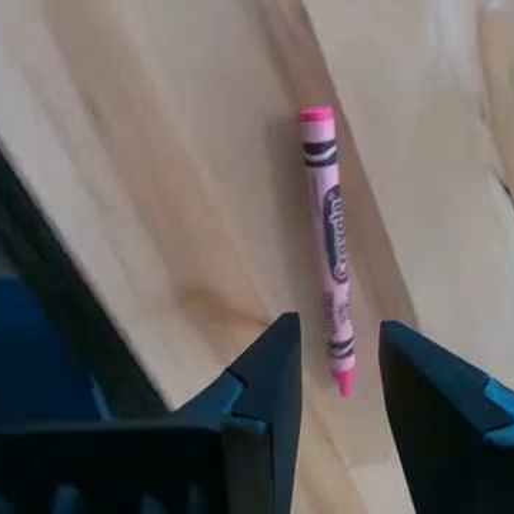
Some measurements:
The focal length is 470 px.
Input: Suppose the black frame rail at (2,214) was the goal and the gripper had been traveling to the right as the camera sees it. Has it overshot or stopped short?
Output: overshot
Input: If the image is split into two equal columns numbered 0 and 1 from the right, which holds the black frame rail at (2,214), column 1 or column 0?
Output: column 1
